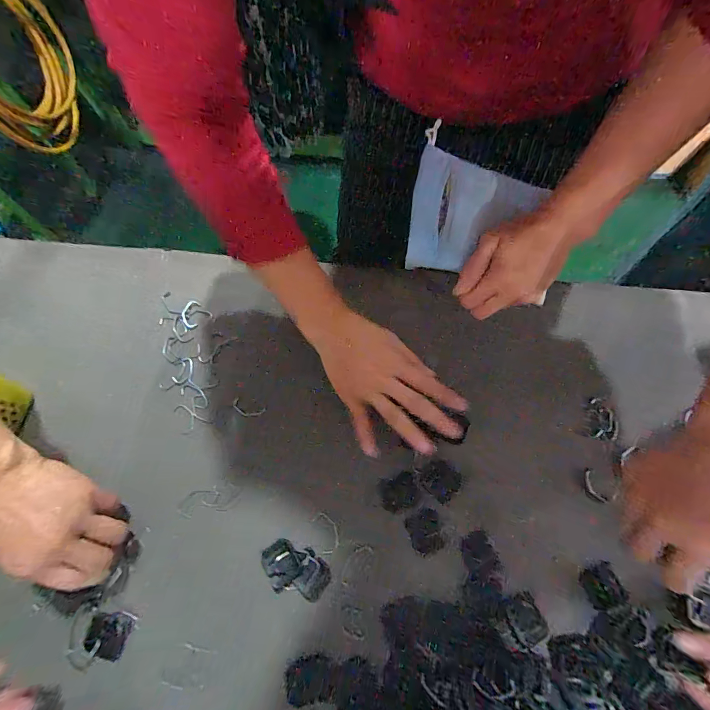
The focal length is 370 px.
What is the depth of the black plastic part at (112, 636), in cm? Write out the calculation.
Endpoints: (118, 611), (97, 658)
Actual span ≈ 4.6 cm
Apparent span = √((118 - 97)² + (658 - 611)²) = 51 px
Distance from the camera = focal length · actual span / apparent span = 370 · 4.6 / 51 = 33.4 cm
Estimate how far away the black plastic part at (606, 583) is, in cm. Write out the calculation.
Endpoints: (589, 564), (615, 608)
Actual span ≈ 4.7 cm
Apparent span = √((615 - 589)² + (608 - 564)²) = 51 px
Distance from the camera = focal length · actual span / apparent span = 370 · 4.7 / 51 = 34.1 cm
